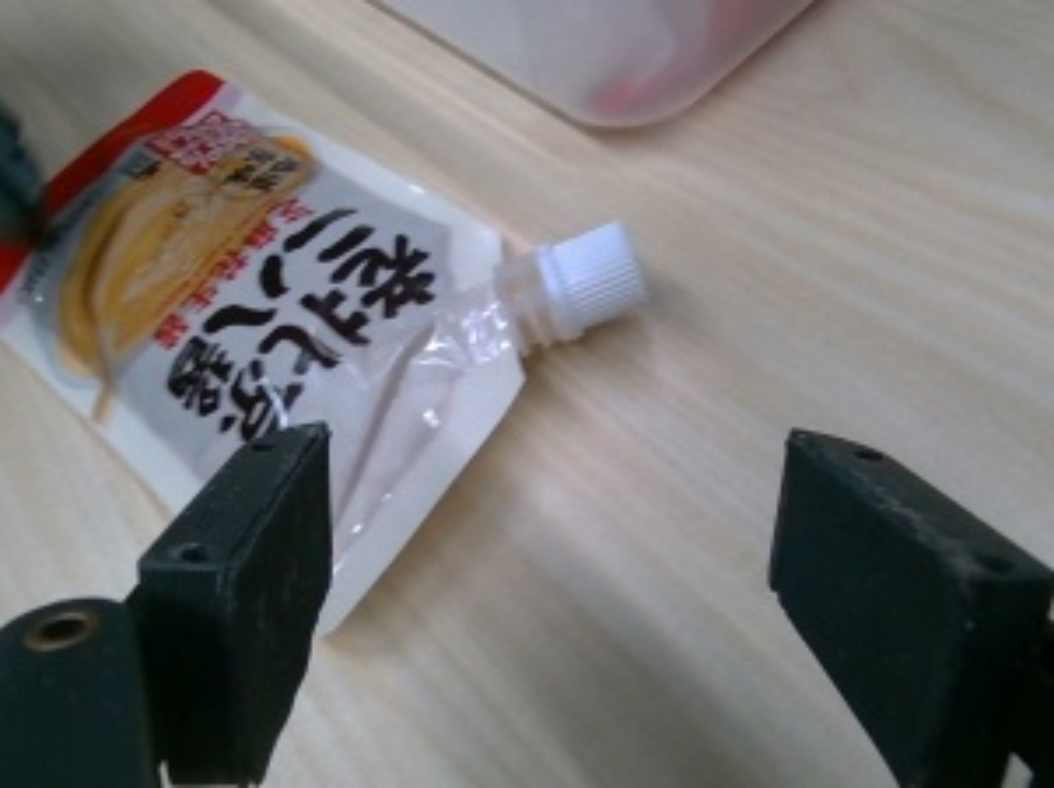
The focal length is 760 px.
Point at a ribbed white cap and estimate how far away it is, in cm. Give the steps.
Pixel: (597, 285)
Edge pixels: (550, 297), (635, 264)
Apparent size = √((635 − 550)² + (297 − 264)²) = 91 px
Actual size ≈ 1.8 cm
Depth = focal length × actual size / apparent size = 760 × 1.8 / 91 = 15.0 cm
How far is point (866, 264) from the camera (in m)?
0.154
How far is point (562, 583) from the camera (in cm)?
13.9
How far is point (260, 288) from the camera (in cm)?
16.2
